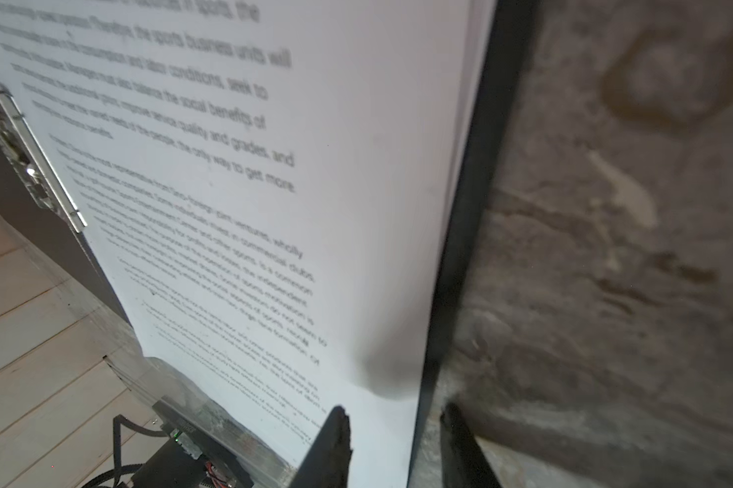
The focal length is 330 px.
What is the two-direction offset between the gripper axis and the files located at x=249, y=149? left by 1.2 in and up by 2.7 in
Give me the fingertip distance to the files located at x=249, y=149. ~3.1 in
